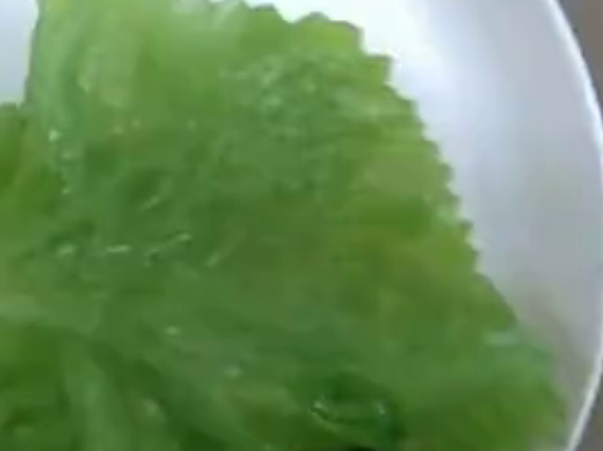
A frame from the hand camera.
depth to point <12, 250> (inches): 5.3
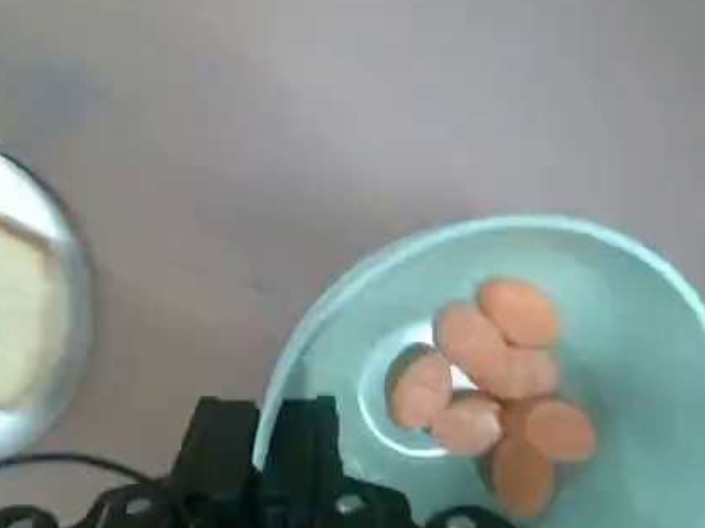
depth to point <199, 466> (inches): 4.6
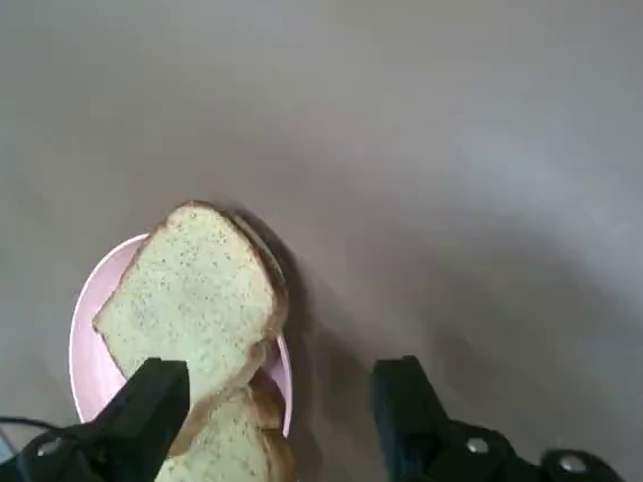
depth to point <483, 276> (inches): 9.8
